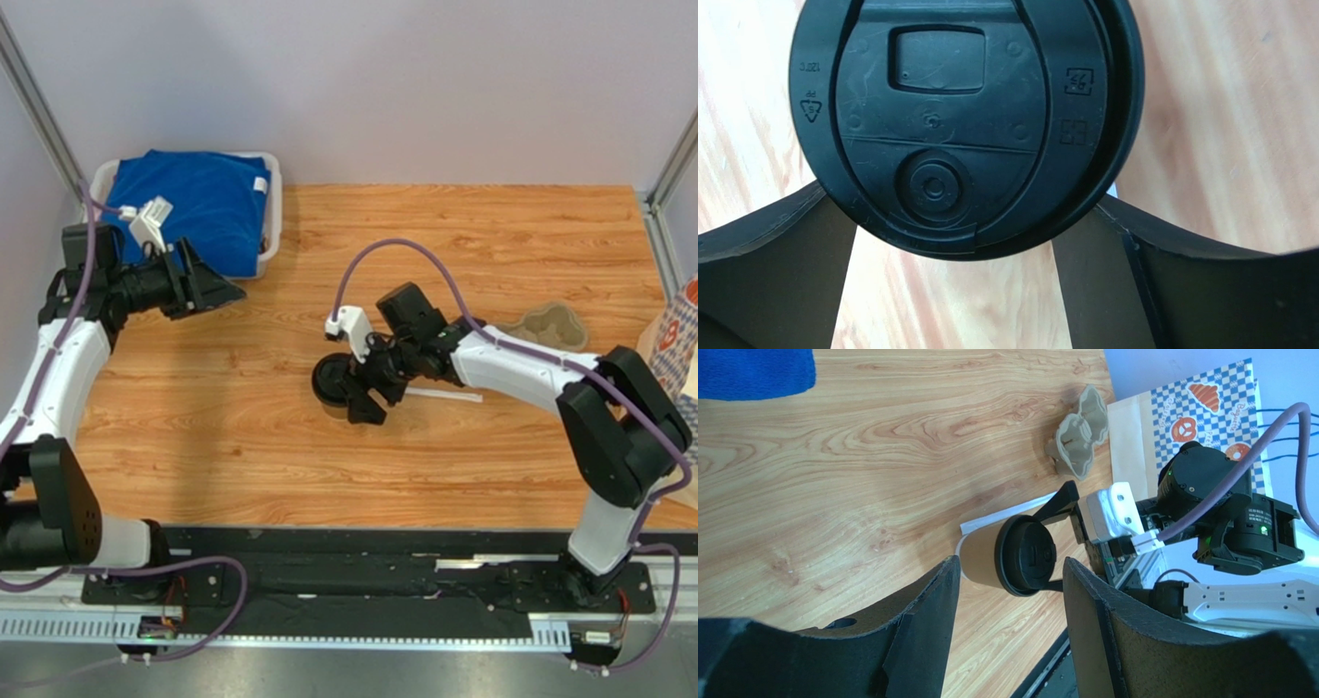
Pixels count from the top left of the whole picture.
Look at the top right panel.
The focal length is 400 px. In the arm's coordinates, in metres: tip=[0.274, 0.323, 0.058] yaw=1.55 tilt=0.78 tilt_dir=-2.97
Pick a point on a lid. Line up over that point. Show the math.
Lid: at (965, 78)
Going straight down, the gripper lands at: (950, 173)
Offset right in the picture ≈ 0.014 m
Offset up in the picture ≈ 0.035 m
Picture right, in the arm's axes = (cos(yaw), sin(yaw)) = (cos(1.55), sin(1.55)) = (0.021, 1.000)
Picture up, in the arm's axes = (-sin(yaw), cos(yaw)) = (-1.000, 0.021)
Move = offset right × picture right + offset up × picture up = 0.014 × (0.021, 1.000) + 0.035 × (-1.000, 0.021) = (-0.035, 0.015) m
Goal = tip + move = (0.274, 0.323) + (-0.035, 0.015) = (0.239, 0.338) m
Distance to move = √((-0.035)² + 0.015²) = 0.038 m
Lined up to begin with (within 0.02 m)? 0.038 ≥ 0.02, so no
